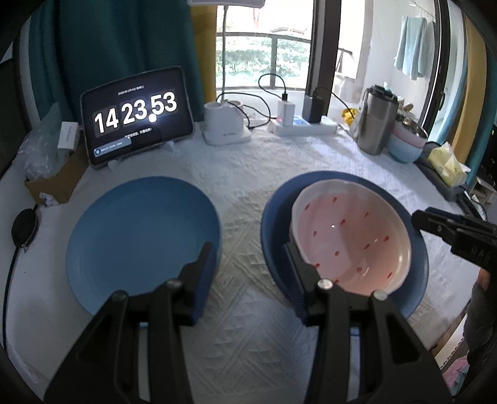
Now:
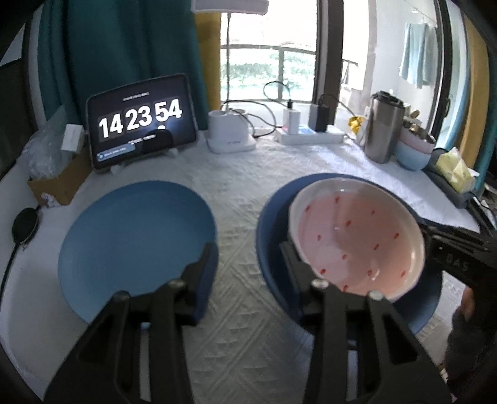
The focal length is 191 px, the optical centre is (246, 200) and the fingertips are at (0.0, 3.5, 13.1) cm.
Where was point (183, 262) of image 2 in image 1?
[182, 261]
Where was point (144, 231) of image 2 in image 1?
[146, 227]
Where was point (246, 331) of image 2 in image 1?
[250, 318]
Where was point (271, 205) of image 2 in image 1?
[272, 202]
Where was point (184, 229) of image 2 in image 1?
[186, 223]
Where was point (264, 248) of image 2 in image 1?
[268, 244]
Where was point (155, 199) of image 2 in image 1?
[156, 195]
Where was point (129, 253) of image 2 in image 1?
[132, 249]
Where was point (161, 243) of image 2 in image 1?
[163, 238]
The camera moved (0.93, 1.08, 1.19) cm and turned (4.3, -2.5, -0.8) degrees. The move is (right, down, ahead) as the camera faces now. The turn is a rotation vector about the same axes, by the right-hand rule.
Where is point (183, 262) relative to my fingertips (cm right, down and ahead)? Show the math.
Match in image 1: (182, 261)
Lens distortion: too large to triangulate
Depth: about 18.2 cm
Right of the camera: about -6.6 cm
Down from the camera: about 6.4 cm
Offset = (right, down, depth) - fingertips = (-6.6, 6.4, 18.2) - (0.0, 3.5, 13.1) = (-6.6, 2.9, 5.1) cm
Between the fingers? no
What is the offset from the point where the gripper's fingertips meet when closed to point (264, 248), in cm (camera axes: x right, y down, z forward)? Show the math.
Match in image 1: (268, 244)
Lens distortion: small
With the camera's turn undone = (268, 244) rotated by (-4.3, 2.5, 0.8) degrees = (276, 260)
Shift in x = 276 - 264 = 12 px
Pixels from centre = 276 - 246 = 30 px
Depth = (focal length * move right - pixels from centre * move ahead) / shift = (191 * 0.93 - 30 * 1.19) / 12 = (177.63 - 35.7) / 12 = 141.93 / 12 = 11.8 cm
Right of the camera = (x - centre x) * depth / focal length = (264 - 246) * 11.8 / 191 = 1.1 cm
Down from the camera = (y - centre y) * depth / focal length = (248 - 200) * 11.8 / 191 = 3.0 cm
Offset = (right, down, depth) - fingertips = (1.1, 3.0, 11.8) - (0.0, 3.5, 13.1) = (1.1, -0.5, -1.3) cm
Between the fingers? yes
